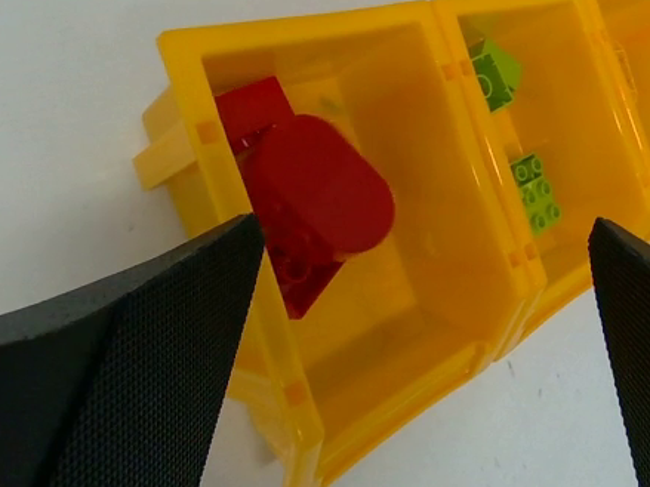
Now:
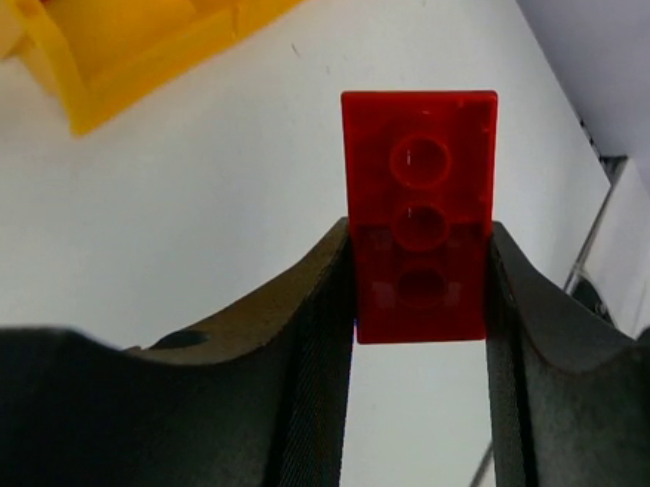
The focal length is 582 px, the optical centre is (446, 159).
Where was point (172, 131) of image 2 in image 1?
[372, 478]
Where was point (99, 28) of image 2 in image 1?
[326, 347]
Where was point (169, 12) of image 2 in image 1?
[397, 326]
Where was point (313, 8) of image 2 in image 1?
hidden
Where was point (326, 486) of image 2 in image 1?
on the gripper
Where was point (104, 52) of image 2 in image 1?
[325, 377]
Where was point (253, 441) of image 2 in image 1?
on the gripper
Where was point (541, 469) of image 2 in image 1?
on the gripper
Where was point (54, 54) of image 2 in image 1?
[304, 445]
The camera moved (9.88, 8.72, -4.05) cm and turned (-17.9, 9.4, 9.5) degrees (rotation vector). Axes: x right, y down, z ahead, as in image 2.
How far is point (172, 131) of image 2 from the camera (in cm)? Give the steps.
In image 1: (372, 478)
Lens distortion: small
Corrected for the turn = (372, 478) rotated by (17.9, -9.4, -9.5) degrees = (321, 290)
Parallax in y = 290 - 131 = 159 px
Pixels from centre = 290 - 159 = 131 px
Depth = (focal length * move down - pixels from centre * move ahead) / parallax = (582 * 8.72 - 131 * (-4.05)) / 159 = (5075.04 - (-530.55)) / 159 = 5605.59 / 159 = 35.3 cm
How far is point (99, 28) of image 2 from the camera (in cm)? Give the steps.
In image 1: (326, 347)
Lens distortion: small
Corrected for the turn = (326, 347) rotated by (17.9, -9.4, -9.5) degrees = (250, 188)
Parallax in y = 188 - 28 = 160 px
Pixels from centre = 188 - 159 = 29 px
Depth = (focal length * move down - pixels from centre * move ahead) / parallax = (582 * 8.72 - 29 * (-4.05)) / 160 = (5075.04 - (-117.45)) / 160 = 5192.49 / 160 = 32.5 cm
